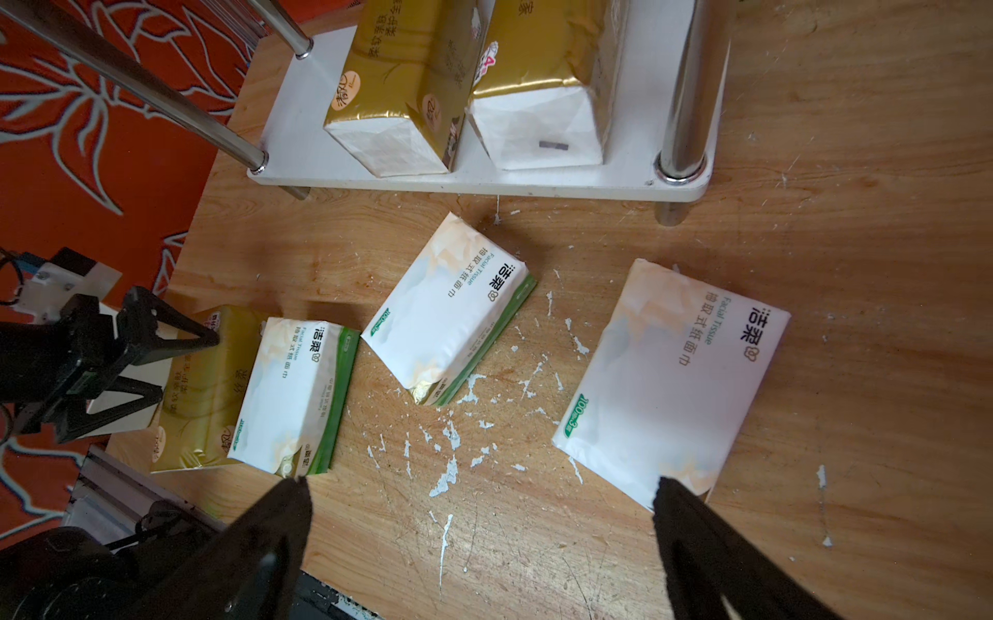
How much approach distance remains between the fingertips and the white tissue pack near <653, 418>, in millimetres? 96 millimetres.
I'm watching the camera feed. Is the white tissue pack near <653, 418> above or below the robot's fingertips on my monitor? Above.
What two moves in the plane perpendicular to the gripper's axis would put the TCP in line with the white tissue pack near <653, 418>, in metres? 0.099 metres right, then 0.063 metres down.
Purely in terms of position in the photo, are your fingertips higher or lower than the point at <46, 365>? Lower.
